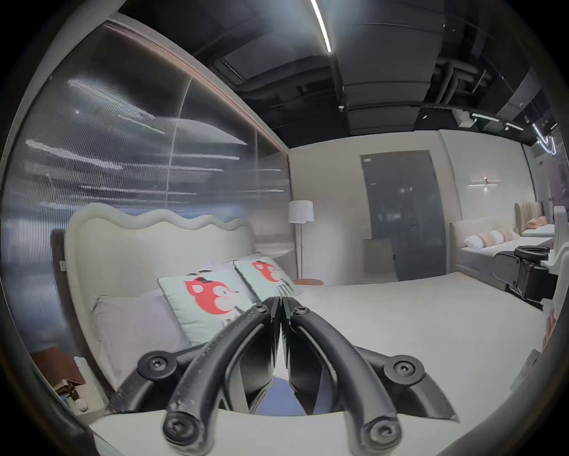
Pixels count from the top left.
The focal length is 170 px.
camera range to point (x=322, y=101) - 2.9 meters
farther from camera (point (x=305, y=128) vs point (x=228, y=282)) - Point (x=305, y=128)
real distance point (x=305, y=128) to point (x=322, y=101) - 0.7 meters
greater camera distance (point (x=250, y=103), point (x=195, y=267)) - Point (x=250, y=103)
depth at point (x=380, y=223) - 2.6 meters
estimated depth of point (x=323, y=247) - 2.9 meters
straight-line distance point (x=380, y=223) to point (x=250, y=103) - 3.4 meters
